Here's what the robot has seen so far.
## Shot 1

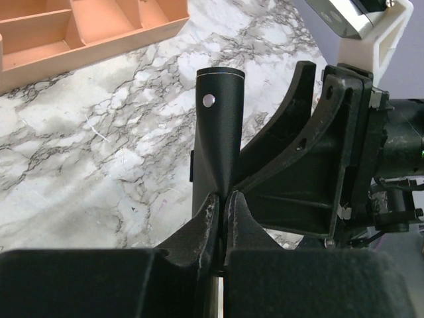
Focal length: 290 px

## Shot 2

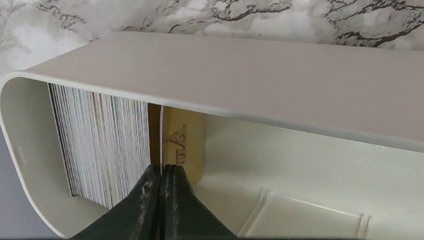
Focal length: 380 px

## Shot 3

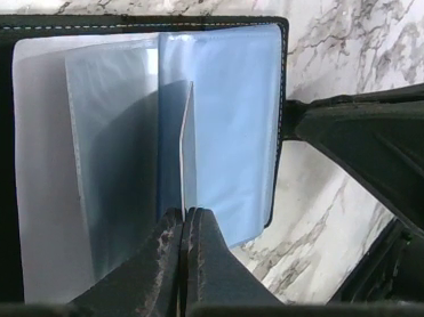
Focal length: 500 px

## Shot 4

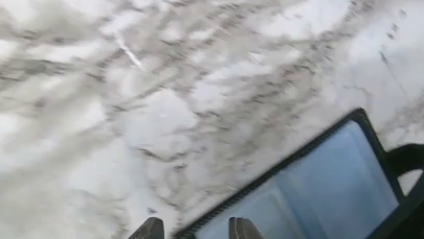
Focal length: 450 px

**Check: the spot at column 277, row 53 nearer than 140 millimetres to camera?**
no

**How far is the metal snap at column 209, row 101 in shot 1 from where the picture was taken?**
140 millimetres

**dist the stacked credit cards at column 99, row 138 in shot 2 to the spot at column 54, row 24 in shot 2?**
109 millimetres

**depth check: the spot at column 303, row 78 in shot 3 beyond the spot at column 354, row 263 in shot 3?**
no

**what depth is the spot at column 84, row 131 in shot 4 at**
251 millimetres

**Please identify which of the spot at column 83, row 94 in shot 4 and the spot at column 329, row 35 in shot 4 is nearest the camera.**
the spot at column 83, row 94 in shot 4

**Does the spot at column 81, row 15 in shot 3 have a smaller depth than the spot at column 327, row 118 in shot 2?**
no

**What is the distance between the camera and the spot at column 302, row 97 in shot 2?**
124 millimetres

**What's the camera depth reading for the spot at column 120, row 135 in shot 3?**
160 millimetres

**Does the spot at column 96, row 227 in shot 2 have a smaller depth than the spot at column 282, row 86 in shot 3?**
yes

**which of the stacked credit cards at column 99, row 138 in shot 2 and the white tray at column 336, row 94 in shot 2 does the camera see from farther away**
the stacked credit cards

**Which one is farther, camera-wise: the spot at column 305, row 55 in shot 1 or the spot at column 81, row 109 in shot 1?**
the spot at column 305, row 55 in shot 1

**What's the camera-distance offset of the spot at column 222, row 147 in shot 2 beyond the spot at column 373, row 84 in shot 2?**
94 millimetres

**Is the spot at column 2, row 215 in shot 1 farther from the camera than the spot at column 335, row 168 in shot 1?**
yes

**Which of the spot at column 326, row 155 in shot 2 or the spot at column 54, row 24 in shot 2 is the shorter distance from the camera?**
the spot at column 326, row 155 in shot 2

